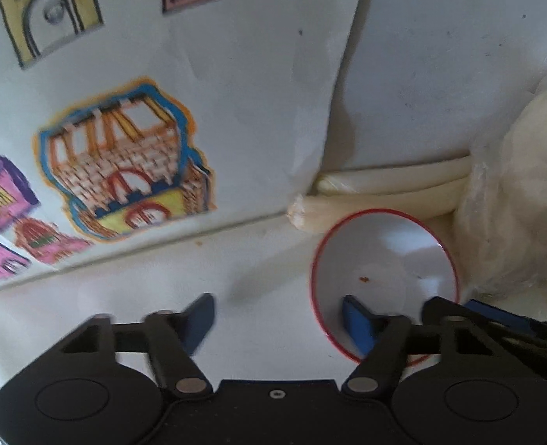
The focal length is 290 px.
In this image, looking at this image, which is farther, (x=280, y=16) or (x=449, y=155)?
(x=449, y=155)

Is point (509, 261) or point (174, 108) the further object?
point (509, 261)

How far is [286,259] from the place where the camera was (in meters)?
0.19

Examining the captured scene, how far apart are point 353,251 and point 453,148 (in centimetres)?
11.8

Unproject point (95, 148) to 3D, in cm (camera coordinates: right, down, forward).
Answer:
(-7.8, -3.3, 10.8)

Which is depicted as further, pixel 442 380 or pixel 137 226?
pixel 137 226

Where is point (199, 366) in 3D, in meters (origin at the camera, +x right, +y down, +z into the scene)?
(-0.045, 0.088, 0.159)

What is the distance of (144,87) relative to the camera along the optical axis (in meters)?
0.09

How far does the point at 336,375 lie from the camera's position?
0.521 feet

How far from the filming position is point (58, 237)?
0.15 meters

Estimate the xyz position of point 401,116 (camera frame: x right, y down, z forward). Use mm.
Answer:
(74, -62, 151)

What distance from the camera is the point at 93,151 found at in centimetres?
10.9

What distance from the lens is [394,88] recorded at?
130 mm

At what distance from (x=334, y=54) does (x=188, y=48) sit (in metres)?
0.06

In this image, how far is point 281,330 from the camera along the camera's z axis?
0.561 ft

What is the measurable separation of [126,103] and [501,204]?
18.8 cm

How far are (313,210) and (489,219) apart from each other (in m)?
0.11

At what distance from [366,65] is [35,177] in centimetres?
16.3

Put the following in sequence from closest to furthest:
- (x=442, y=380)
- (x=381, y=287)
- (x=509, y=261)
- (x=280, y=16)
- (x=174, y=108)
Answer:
(x=442, y=380), (x=280, y=16), (x=174, y=108), (x=509, y=261), (x=381, y=287)

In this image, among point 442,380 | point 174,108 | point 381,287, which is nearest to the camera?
point 442,380

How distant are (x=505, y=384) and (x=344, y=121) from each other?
13.7 centimetres

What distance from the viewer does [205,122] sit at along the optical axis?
119 mm

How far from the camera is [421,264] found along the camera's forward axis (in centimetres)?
16.8
